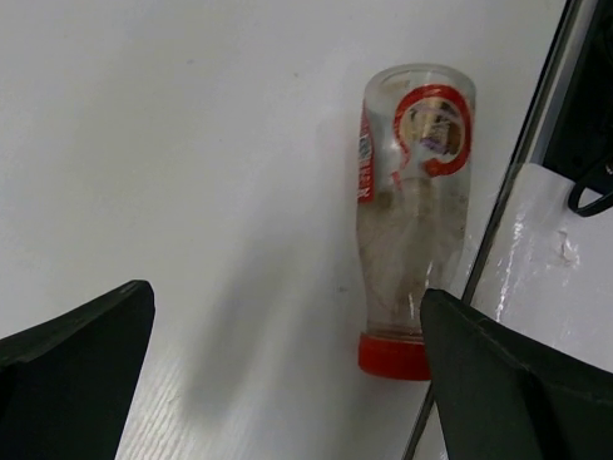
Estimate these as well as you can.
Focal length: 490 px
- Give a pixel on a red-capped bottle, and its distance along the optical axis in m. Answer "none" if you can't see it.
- (411, 216), 0.246 metres
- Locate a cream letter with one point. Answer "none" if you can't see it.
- none
